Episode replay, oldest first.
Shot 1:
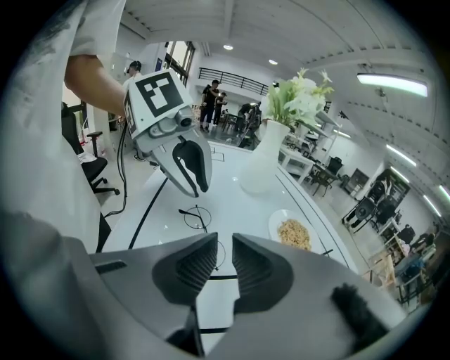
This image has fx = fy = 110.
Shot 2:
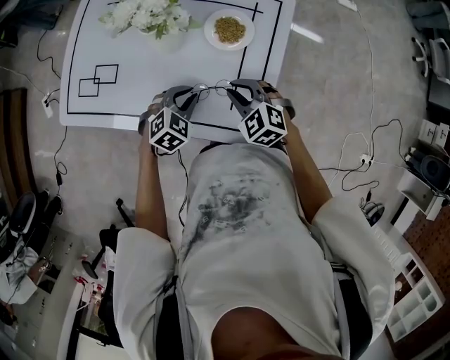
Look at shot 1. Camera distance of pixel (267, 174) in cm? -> 26.9 cm
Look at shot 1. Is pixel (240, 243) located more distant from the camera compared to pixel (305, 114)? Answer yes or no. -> No
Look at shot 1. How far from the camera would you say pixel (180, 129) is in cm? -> 14.9 cm
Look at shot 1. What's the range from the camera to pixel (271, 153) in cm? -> 24.9 cm
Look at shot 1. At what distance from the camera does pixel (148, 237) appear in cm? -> 14.4 cm
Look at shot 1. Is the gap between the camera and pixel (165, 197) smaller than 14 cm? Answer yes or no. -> No
